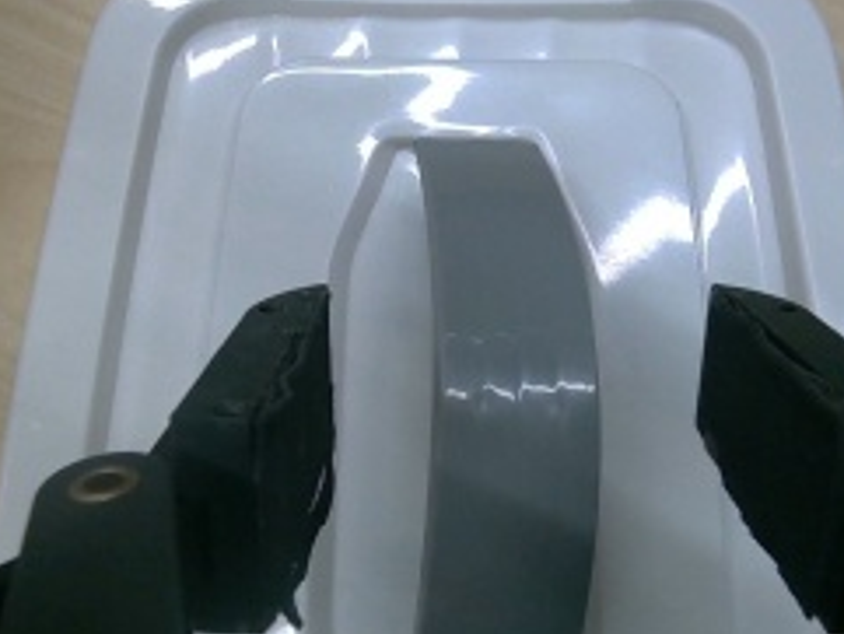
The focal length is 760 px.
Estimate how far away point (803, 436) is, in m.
0.08
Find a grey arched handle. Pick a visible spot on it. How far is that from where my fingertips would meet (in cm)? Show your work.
Where the fingertips would meet: pixel (510, 334), depth ≈ 11.2 cm
Grey arched handle: pixel (516, 422), depth ≈ 10.6 cm
Forward = object depth - fingertip depth = 10.6 - 11.2 = -0.6 cm
Right of the fingertips ≈ 0.0 cm
Down from the fingertips ≈ 1.2 cm
Straight-line distance = sqrt(forward^2 + right^2 + down^2) = sqrt((-0.6)^2 + 0.0^2 + 1.2^2) = 1.3 cm
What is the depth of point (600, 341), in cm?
15.9
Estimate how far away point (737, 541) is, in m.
0.15
